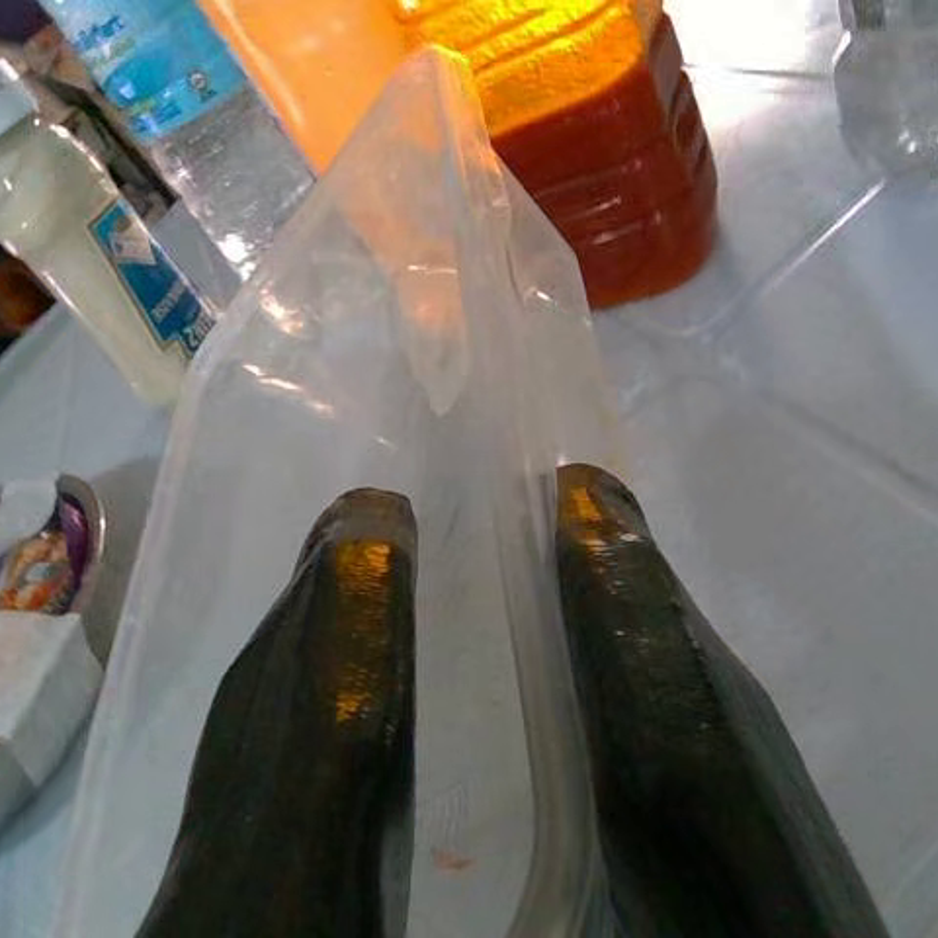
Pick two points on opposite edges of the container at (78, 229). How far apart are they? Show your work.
Real span ≈ 4.2 cm
Opposite edges: (32, 269), (119, 196)
Apparent span = √((119 - 32)² + (269 - 196)²) = 114 px
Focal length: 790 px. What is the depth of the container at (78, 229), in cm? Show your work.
Depth = focal length × real span / apparent span = 790 × 4.2 / 114 = 29.1 cm
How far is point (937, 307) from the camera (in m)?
0.174
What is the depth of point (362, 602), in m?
0.068
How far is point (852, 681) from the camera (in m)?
0.129
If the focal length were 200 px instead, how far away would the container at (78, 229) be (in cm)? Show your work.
Depth = focal length × real span / apparent span = 200 × 4.2 / 114 = 7.4 cm
